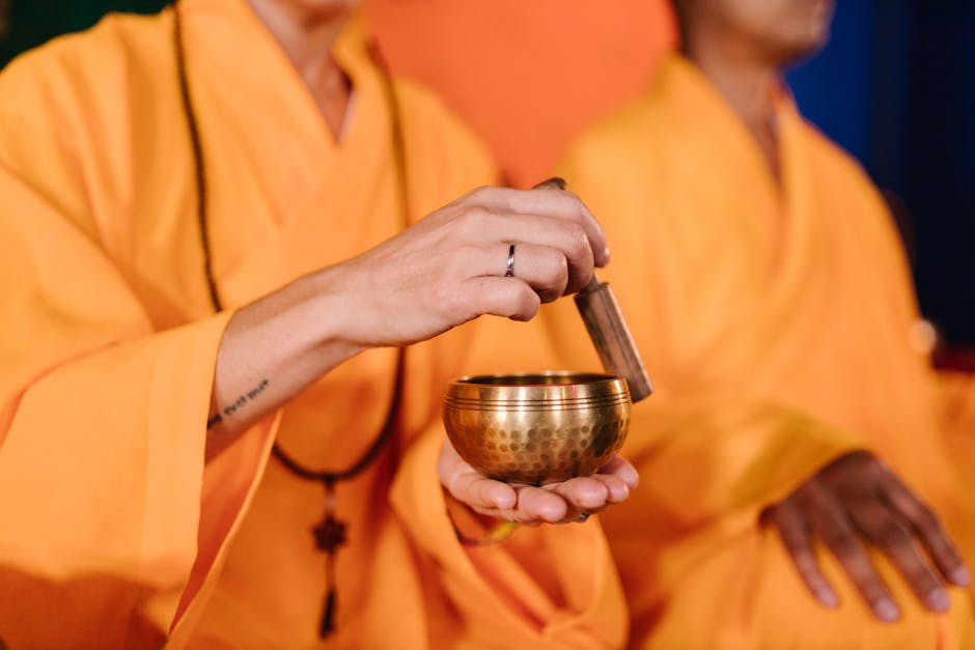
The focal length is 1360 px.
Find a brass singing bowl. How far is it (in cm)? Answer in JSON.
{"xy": [537, 424], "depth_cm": 79.5}
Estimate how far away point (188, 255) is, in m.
0.969
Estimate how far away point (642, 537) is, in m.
1.097
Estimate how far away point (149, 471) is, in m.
0.841
